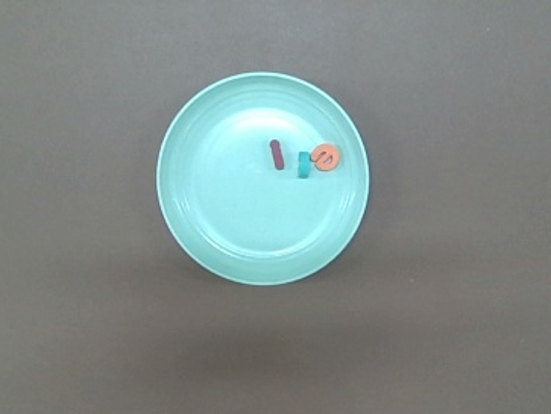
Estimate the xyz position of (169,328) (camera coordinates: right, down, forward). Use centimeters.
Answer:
(-10.8, 12.5, 59.4)

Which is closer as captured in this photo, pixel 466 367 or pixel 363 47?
pixel 363 47

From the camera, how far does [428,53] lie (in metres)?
0.559

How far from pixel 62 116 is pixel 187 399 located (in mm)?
310

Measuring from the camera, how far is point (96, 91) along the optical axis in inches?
22.21

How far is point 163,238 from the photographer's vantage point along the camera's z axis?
0.582 metres

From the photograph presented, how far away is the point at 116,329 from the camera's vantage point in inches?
23.42

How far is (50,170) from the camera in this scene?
1.883ft

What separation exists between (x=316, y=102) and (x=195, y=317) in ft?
0.800

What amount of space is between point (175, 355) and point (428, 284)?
0.882ft

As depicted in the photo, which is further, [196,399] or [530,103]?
[196,399]

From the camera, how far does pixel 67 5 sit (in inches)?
21.83

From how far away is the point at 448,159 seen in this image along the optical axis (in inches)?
22.48

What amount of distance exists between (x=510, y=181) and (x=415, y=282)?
0.135m

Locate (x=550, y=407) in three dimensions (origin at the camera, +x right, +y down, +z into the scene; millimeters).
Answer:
(292, 213, 603)

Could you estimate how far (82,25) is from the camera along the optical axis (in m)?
0.556

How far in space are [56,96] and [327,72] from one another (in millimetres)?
255

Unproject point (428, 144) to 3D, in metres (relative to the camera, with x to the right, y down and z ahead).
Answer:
(0.147, -0.059, 0.570)

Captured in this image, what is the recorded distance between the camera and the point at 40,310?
0.593 meters

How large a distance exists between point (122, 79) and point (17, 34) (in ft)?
0.340
